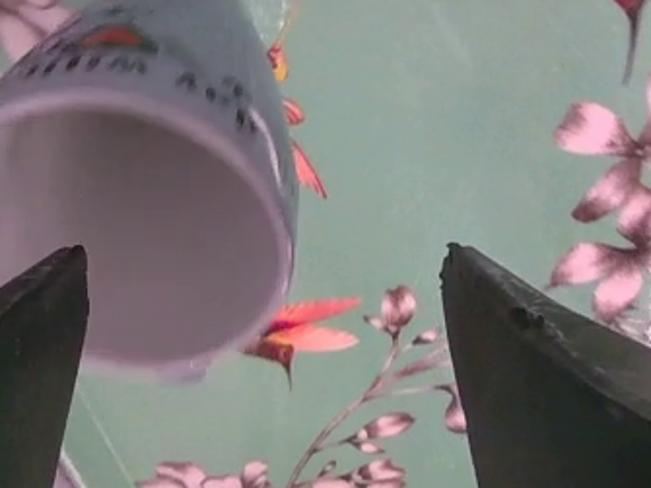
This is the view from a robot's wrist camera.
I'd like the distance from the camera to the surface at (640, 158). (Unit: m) 0.232 m.
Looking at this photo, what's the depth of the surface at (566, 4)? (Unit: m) 0.201 m.
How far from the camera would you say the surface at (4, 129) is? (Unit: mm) 134 mm.
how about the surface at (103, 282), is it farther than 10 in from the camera No.
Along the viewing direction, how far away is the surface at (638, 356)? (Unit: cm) 9.4 cm.
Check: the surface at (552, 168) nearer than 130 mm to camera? No.
